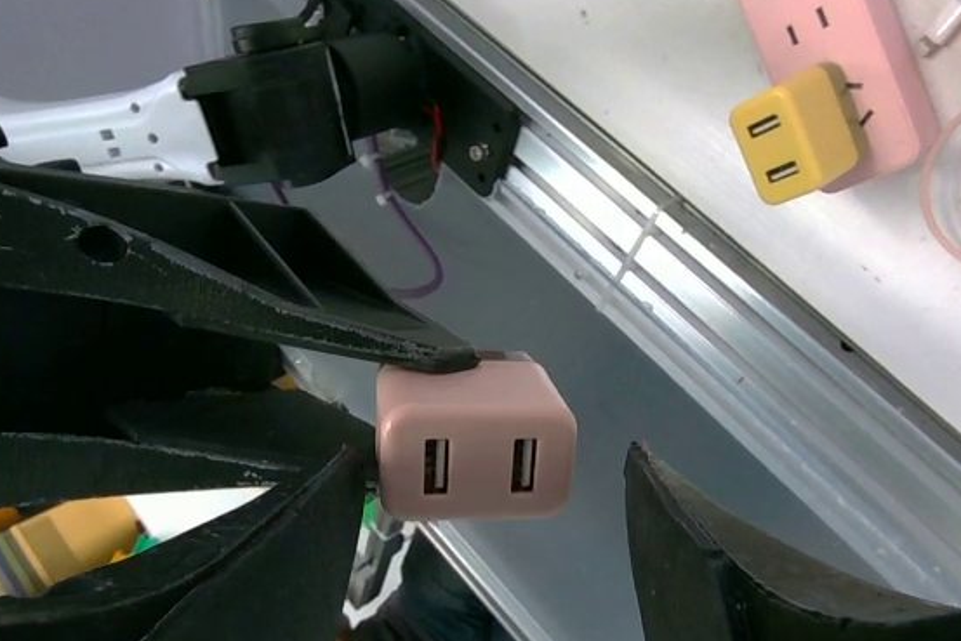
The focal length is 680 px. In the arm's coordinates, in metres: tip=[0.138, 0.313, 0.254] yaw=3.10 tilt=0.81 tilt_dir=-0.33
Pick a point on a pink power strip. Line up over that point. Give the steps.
Pink power strip: pixel (824, 49)
Where the gripper would land: (491, 457)
Error right in the image ~ -0.040 m, after correcting for the viewing angle (in raw pixels, the point is right of the landing spot)
Error up in the image ~ 0.042 m
Image right, in the arm's axes = (cos(yaw), sin(yaw)) = (cos(3.10), sin(3.10)) = (-0.999, 0.042)
Image up, in the arm's axes = (-sin(yaw), cos(yaw)) = (-0.042, -0.999)
Move = error right * image right + error up * image up = -0.040 * (-0.999, 0.042) + 0.042 * (-0.042, -0.999) = (0.038, -0.044) m
Goal = tip + move = (0.138, 0.313) + (0.038, -0.044) = (0.176, 0.269) m
Length of the move = sqrt(0.038**2 + (-0.044)**2) = 0.058 m
Lined up already (within 0.02 m)? 0.058 >= 0.02, so no
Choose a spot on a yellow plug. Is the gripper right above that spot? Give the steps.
Yellow plug: pixel (793, 129)
Where the gripper would land: (491, 457)
Error right in the image ~ -0.025 m, after correcting for the viewing angle (in raw pixels, the point is right of the landing spot)
Error up in the image ~ 0.025 m
Image right, in the arm's axes = (cos(yaw), sin(yaw)) = (cos(3.10), sin(3.10)) = (-0.999, 0.042)
Image up, in the arm's axes = (-sin(yaw), cos(yaw)) = (-0.042, -0.999)
Move = error right * image right + error up * image up = -0.025 * (-0.999, 0.042) + 0.025 * (-0.042, -0.999) = (0.024, -0.026) m
Goal = tip + move = (0.138, 0.313) + (0.024, -0.026) = (0.162, 0.287) m
Length of the move = sqrt(0.024**2 + (-0.026)**2) = 0.035 m
Lined up (within 0.02 m)? 0.035 >= 0.02, so no
